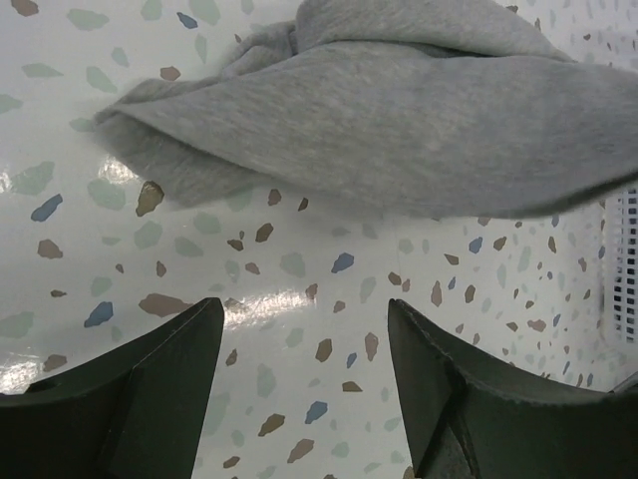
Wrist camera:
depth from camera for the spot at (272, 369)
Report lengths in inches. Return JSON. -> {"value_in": 9.7}
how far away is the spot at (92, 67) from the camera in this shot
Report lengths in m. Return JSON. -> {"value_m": 0.191}
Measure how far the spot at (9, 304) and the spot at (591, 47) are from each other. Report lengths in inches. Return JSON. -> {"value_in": 21.5}
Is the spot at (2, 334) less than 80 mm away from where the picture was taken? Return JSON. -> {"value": false}
